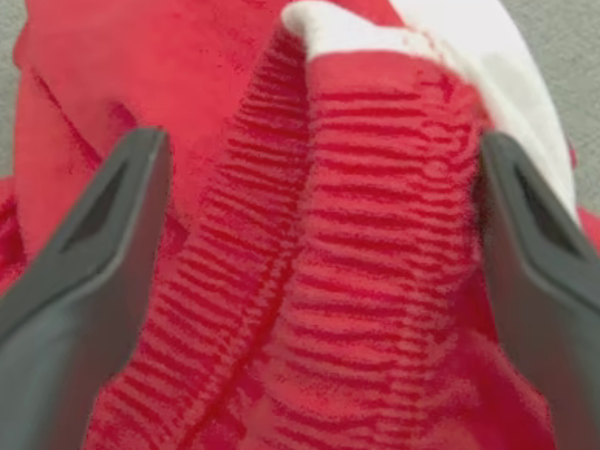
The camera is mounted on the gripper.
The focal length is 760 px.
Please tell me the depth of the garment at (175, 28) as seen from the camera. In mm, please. Its depth is about 139 millimeters.
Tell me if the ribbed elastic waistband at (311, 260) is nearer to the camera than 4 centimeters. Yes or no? No
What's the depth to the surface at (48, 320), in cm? 7.7 centimeters, roughly.
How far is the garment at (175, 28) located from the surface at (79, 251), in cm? I get 6.8 centimeters.
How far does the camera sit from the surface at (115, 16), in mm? About 144 millimeters from the camera.
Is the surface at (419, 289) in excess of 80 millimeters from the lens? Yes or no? Yes
